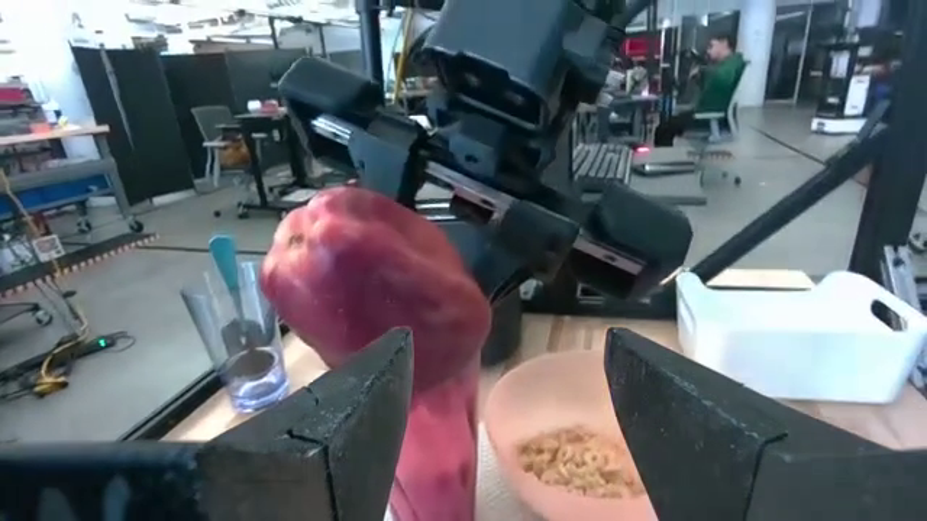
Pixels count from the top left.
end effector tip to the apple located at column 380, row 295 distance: 1.9 inches
